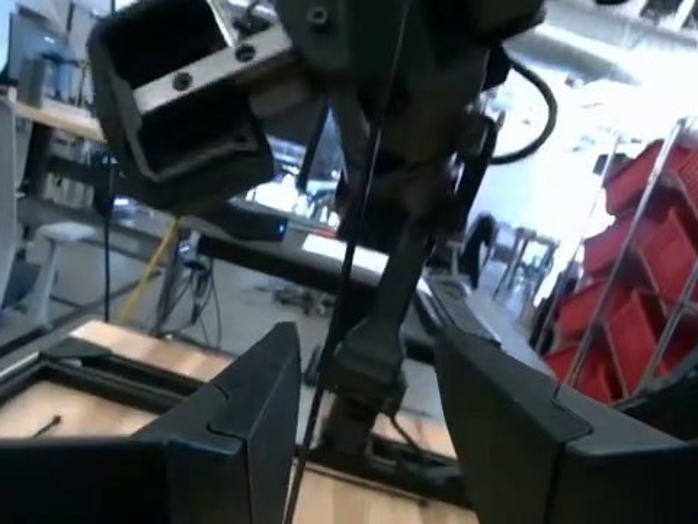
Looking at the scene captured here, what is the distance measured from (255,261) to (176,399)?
365 millimetres

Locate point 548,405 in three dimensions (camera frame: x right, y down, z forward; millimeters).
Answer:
(29, 21, 69)

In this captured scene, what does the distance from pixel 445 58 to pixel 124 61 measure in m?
0.10

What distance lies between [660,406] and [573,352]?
193.4 centimetres

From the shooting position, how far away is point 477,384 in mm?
84

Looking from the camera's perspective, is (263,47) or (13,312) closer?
(263,47)

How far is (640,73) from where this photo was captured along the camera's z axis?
343.5 cm

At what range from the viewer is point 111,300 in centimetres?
259.3

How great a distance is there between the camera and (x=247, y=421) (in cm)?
6.2

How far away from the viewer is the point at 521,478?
0.231 feet

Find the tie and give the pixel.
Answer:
[346, 265]

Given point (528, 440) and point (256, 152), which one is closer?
point (528, 440)

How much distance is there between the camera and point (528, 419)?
6.8 cm

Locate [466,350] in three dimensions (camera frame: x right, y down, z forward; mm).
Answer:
(22, 17, 91)

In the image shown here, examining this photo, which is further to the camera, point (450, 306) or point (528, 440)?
point (450, 306)

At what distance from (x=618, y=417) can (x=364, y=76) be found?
104 mm

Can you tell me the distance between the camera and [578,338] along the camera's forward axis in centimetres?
230.8

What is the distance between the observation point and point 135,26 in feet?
0.47
